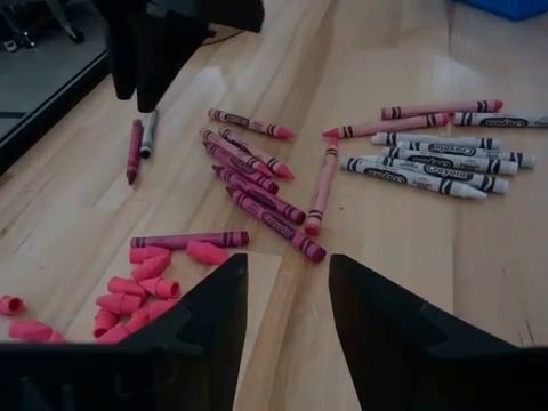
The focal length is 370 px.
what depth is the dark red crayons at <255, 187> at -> 25.8 cm
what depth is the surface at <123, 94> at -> 29.1 cm
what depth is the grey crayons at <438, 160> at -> 25.0 cm
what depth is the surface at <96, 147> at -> 34.2 cm
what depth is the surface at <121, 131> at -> 35.4 cm
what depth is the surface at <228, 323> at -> 6.9 cm
